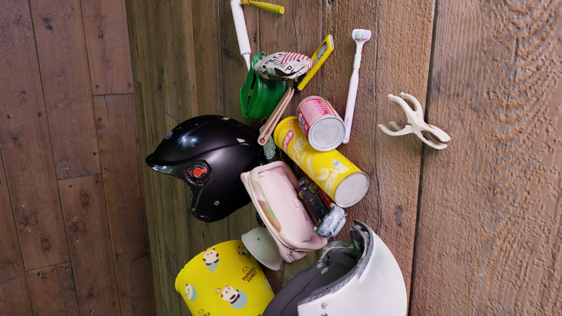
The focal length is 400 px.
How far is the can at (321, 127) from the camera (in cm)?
69.3
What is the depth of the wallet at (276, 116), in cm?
80.1
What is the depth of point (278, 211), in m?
0.682
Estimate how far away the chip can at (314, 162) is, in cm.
72.6
